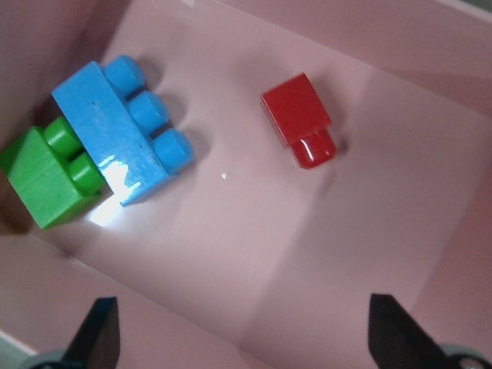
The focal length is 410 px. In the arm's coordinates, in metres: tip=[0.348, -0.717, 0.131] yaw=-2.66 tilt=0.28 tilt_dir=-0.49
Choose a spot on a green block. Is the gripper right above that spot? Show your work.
Green block: at (53, 175)
Spot straight below the gripper: (259, 259)
Offset right in the picture ≈ -0.136 m
Offset up in the picture ≈ 0.062 m
Picture right, in the arm's axes = (cos(yaw), sin(yaw)) = (cos(-2.66), sin(-2.66)) = (-0.886, -0.463)
Picture up, in the arm's axes = (-sin(yaw), cos(yaw)) = (0.463, -0.886)
Move = offset right · picture right + offset up · picture up = -0.136 · (-0.886, -0.463) + 0.062 · (0.463, -0.886) = (0.149, 0.008) m
Goal = tip + move = (0.348, -0.717) + (0.149, 0.008) = (0.497, -0.709) m
Length of the move = √(0.149² + 0.008²) = 0.149 m
Lined up (within 0.02 m)? 0.149 ≥ 0.02, so no
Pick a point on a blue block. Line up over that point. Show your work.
Blue block: at (116, 117)
Spot straight below the gripper: (259, 259)
Offset right in the picture ≈ -0.089 m
Offset up in the picture ≈ 0.099 m
Picture right, in the arm's axes = (cos(yaw), sin(yaw)) = (cos(-2.66), sin(-2.66)) = (-0.886, -0.463)
Picture up, in the arm's axes = (-sin(yaw), cos(yaw)) = (0.463, -0.886)
Move = offset right · picture right + offset up · picture up = -0.089 · (-0.886, -0.463) + 0.099 · (0.463, -0.886) = (0.125, -0.047) m
Goal = tip + move = (0.348, -0.717) + (0.125, -0.047) = (0.473, -0.764) m
Length of the move = √(0.125² + (-0.047)²) = 0.134 m
Lined up to begin with (within 0.02 m)? 0.134 ≥ 0.02, so no
